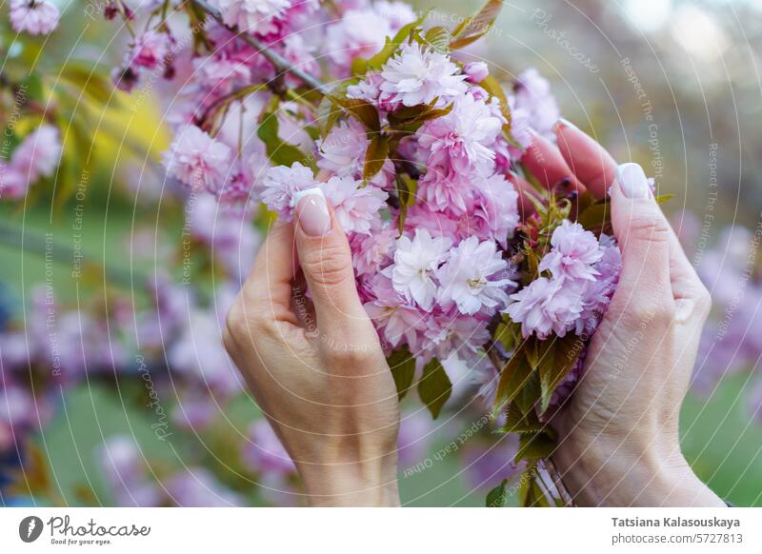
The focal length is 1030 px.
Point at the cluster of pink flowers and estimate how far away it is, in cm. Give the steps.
Position in the image: (569, 285)
Edges: (527, 336), (606, 235)
Size in pixels = √((606 - 527)² + (336 - 235)²) = 128 px
Real size ≈ 5.0 cm
Depth = focal length · real size / size in pixels = 1030 · 5.0 / 128 = 40.2 cm
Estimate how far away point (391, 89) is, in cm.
39.8
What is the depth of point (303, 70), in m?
0.467
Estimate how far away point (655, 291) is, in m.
0.429
